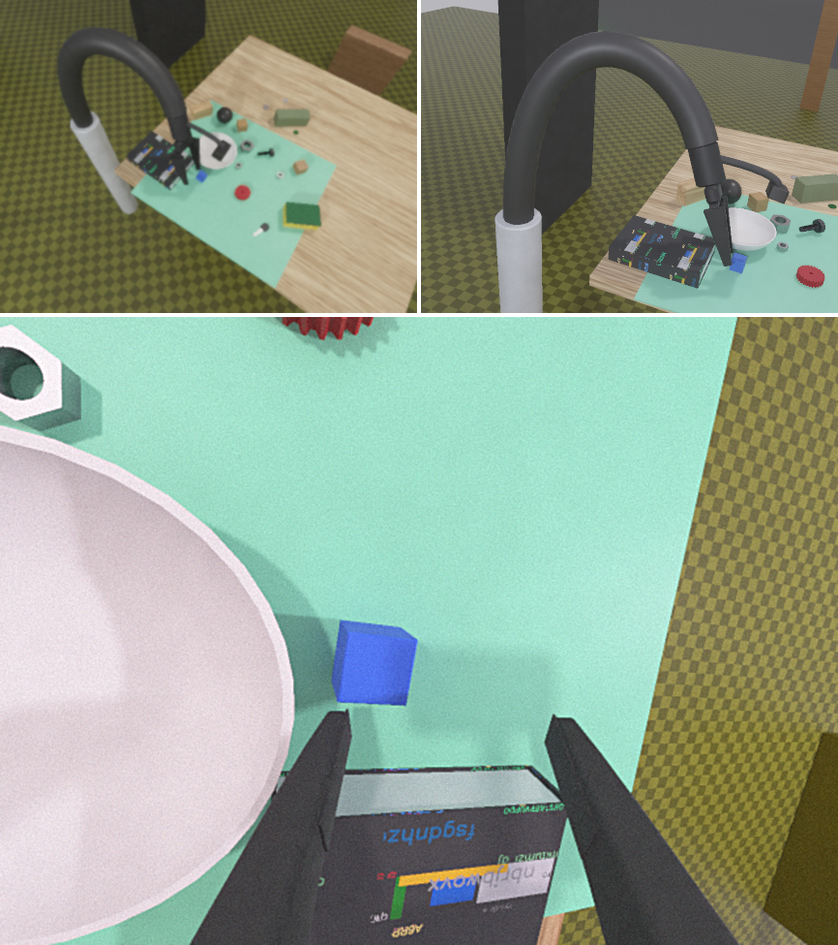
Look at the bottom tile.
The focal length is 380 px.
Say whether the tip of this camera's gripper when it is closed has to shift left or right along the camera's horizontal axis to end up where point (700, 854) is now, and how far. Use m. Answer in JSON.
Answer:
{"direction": "right", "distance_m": 1.110}

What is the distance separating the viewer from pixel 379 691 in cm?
12.9

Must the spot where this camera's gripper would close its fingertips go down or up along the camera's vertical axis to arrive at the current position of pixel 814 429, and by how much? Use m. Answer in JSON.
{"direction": "up", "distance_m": 0.685}

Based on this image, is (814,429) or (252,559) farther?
(814,429)

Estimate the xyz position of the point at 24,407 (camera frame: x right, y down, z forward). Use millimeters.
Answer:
(-102, -58, 98)

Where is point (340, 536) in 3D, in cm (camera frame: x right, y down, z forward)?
(-2.9, -3.4, 13.8)

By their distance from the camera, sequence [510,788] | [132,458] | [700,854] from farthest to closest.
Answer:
[700,854] > [510,788] > [132,458]

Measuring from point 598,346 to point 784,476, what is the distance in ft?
5.256

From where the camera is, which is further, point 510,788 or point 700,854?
point 700,854

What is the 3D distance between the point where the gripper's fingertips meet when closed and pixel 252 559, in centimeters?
8.8

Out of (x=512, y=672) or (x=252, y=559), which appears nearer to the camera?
(x=252, y=559)

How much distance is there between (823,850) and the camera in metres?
1.562

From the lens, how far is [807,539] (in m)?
1.327

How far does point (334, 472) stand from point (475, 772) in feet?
0.455

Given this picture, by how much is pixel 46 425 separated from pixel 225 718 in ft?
0.319

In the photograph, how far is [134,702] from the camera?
125 mm

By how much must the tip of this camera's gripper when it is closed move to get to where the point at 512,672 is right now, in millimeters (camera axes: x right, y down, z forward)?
(32, -14, 43)

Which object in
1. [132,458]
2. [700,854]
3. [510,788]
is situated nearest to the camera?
[132,458]

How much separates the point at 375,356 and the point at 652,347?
0.121 metres

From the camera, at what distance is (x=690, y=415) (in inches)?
6.83

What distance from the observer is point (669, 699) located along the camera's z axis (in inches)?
50.36

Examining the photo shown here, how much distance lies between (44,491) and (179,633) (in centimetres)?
4.9

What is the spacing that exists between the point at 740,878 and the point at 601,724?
217.7cm

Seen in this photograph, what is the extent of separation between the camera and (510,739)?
17.9 centimetres

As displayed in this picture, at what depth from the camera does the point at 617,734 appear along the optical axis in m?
0.199

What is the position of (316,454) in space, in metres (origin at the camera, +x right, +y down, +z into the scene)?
(-0.035, -0.061, 0.130)

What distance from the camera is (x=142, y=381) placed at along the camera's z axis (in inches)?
4.42
